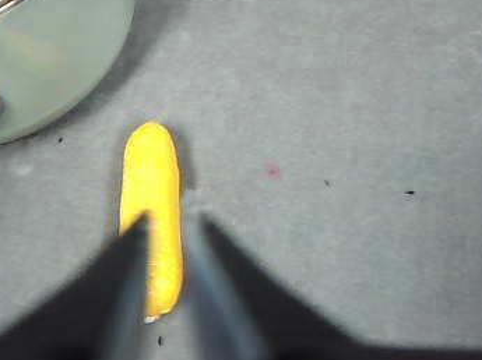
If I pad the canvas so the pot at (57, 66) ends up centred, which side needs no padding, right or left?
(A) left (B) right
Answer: (B)
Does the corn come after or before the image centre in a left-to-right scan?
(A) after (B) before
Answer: (B)
